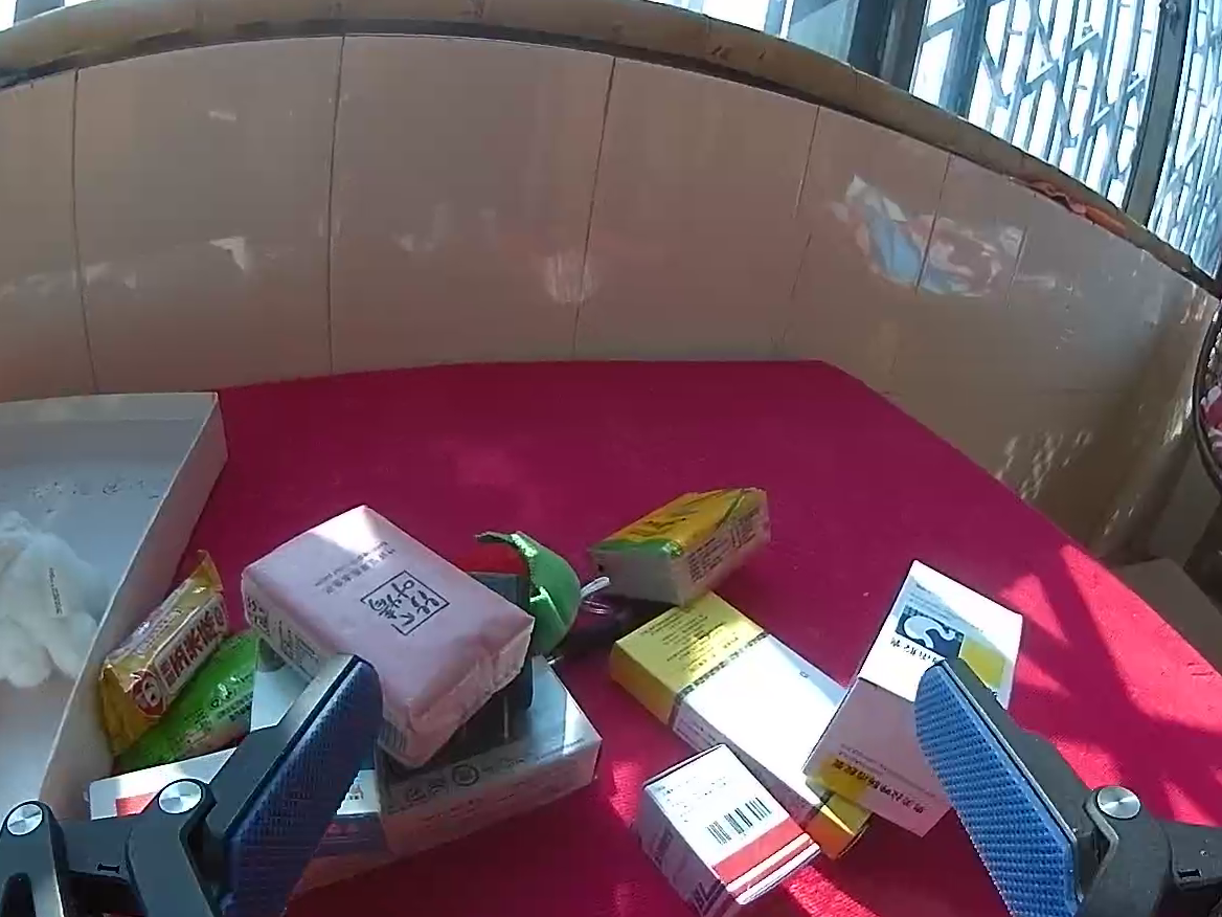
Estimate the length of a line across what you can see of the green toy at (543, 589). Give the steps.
True size ~ 4.3 cm
Opposite edges: (514, 532), (567, 634)
Size in pixels = sqrt((567 - 514)**2 + (634 - 532)**2) = 115 px
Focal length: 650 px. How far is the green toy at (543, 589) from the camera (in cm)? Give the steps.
Distance = focal length * true size / size in pixels = 650 * 4.3 / 115 = 24.3 cm
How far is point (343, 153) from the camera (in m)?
0.357
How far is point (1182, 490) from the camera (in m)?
1.314
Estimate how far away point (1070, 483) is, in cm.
115.8
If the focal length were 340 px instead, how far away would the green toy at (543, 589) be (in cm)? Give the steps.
Distance = focal length * true size / size in pixels = 340 * 4.3 / 115 = 12.7 cm
